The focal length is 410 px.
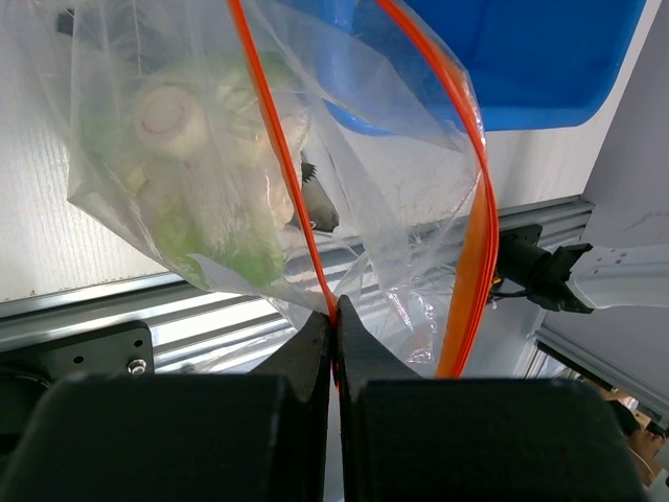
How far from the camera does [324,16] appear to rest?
0.136 meters

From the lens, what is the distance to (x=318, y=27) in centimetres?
13.7

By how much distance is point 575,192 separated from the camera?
0.716m

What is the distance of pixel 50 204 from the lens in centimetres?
24.5

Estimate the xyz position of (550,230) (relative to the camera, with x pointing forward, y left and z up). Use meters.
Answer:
(0.711, -0.376, 0.029)

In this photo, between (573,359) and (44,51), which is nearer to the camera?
(44,51)

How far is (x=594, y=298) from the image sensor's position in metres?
0.480

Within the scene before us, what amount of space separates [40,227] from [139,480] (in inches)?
10.94

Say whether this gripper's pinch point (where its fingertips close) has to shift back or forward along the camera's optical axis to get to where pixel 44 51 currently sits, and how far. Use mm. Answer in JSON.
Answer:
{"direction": "forward", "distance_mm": 67}

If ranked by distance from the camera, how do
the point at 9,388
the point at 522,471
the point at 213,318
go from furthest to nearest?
the point at 213,318, the point at 9,388, the point at 522,471

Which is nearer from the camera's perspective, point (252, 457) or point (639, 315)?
point (252, 457)

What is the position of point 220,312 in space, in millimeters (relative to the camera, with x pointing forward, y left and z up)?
(356, 103, -57)

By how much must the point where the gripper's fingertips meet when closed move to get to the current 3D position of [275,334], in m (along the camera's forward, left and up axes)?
(0.256, 0.060, -0.069)

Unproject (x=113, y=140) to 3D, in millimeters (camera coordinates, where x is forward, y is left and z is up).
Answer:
(172, 95, 45)

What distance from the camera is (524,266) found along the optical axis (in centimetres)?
57.0

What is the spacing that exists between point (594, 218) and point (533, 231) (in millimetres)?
225

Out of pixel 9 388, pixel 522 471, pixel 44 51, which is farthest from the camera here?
pixel 9 388

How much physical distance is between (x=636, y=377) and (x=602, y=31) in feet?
2.294

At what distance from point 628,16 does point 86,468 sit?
43.5cm

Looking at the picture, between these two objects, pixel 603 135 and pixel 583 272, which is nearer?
pixel 583 272

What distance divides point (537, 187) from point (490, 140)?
18.4 cm

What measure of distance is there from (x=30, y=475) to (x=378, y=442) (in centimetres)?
2.5

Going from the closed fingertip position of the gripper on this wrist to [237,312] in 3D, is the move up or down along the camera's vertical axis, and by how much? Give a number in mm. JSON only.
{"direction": "down", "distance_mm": 41}

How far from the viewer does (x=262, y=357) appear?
408 millimetres

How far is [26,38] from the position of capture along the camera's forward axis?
8.25 inches

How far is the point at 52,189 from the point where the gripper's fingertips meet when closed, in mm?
201

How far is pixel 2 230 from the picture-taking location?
23.6 centimetres
